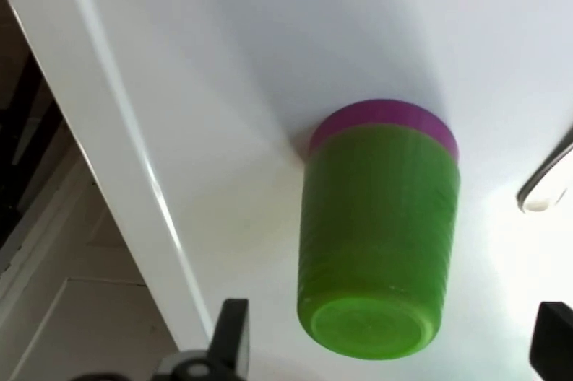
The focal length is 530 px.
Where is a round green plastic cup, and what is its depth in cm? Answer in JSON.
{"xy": [379, 206], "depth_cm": 20.8}
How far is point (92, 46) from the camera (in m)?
0.244
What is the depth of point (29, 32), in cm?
24.3
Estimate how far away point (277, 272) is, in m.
0.359
